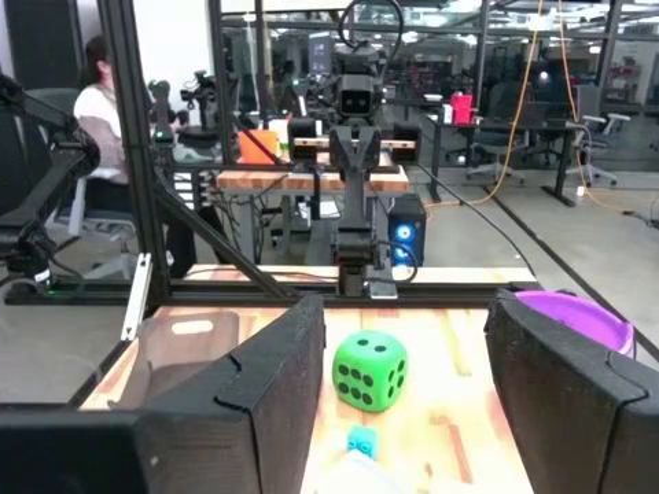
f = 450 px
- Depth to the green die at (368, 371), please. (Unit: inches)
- 22.2 inches
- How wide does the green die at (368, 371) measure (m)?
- 0.099 metres
